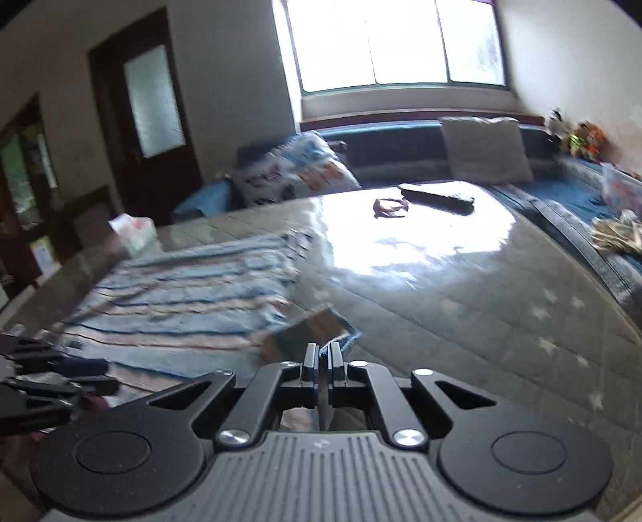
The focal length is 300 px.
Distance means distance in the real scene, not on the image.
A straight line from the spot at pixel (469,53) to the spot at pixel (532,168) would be 142.2 cm long.
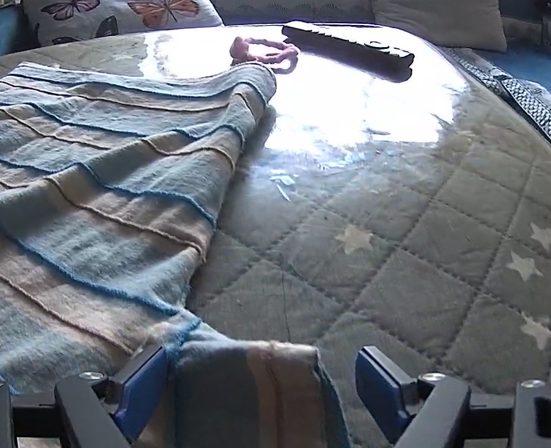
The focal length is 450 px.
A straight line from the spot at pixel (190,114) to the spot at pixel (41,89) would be 17.3 cm long.
